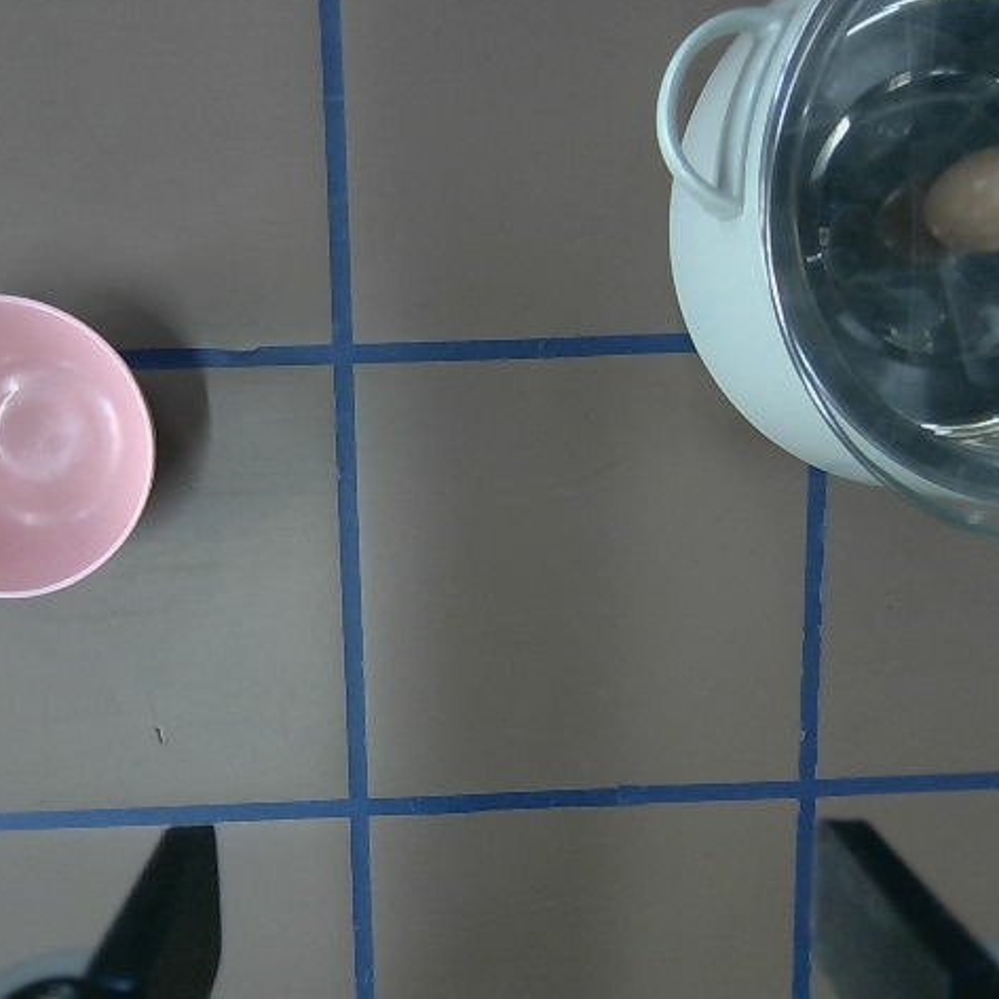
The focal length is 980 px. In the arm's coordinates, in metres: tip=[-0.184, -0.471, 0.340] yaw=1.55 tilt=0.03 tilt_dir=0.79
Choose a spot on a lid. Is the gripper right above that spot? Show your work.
Lid: pixel (943, 322)
Spot straight below the gripper: (445, 525)
Gap right in the picture ≈ 0.230 m
Gap up in the picture ≈ 0.099 m
Picture right, in the arm's axes = (cos(yaw), sin(yaw)) = (cos(1.55), sin(1.55)) = (0.021, 1.000)
Picture up, in the arm's axes = (-sin(yaw), cos(yaw)) = (-1.000, 0.021)
Move = gap right · picture right + gap up · picture up = 0.230 · (0.021, 1.000) + 0.099 · (-1.000, 0.021) = (-0.094, 0.232) m
New position = tip + move = (-0.184, -0.471) + (-0.094, 0.232) = (-0.278, -0.239) m
Length of the move = √((-0.094)² + 0.232²) = 0.250 m
Lined up (within 0.02 m)? 0.250 ≥ 0.02, so no
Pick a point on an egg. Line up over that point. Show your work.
Egg: pixel (985, 205)
Spot straight below the gripper: (445, 525)
Gap right in the picture ≈ 0.228 m
Gap up in the picture ≈ 0.146 m
Picture right, in the arm's axes = (cos(yaw), sin(yaw)) = (cos(1.55), sin(1.55)) = (0.021, 1.000)
Picture up, in the arm's axes = (-sin(yaw), cos(yaw)) = (-1.000, 0.021)
Move = gap right · picture right + gap up · picture up = 0.228 · (0.021, 1.000) + 0.146 · (-1.000, 0.021) = (-0.141, 0.231) m
New position = tip + move = (-0.184, -0.471) + (-0.141, 0.231) = (-0.325, -0.240) m
Length of the move = √((-0.141)² + 0.231²) = 0.271 m
Lined up already (within 0.02 m)? 0.271 ≥ 0.02, so no
